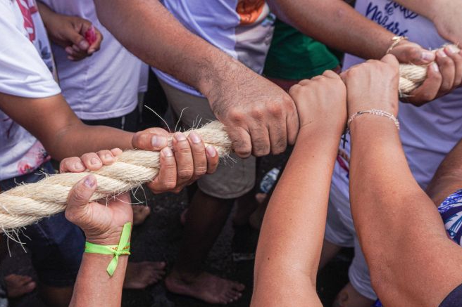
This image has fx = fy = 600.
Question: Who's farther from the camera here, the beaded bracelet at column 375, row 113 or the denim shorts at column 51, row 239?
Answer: The denim shorts is the farther one.

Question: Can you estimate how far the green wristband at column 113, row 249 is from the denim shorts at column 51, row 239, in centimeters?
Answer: Looks like 37.2 centimeters.

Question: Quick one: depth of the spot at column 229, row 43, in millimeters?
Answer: It's roughly 1281 millimeters from the lens.

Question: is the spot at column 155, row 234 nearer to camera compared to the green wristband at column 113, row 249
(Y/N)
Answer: N

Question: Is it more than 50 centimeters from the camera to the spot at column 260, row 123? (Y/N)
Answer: Y

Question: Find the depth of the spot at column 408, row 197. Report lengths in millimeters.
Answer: It's about 785 millimeters away.

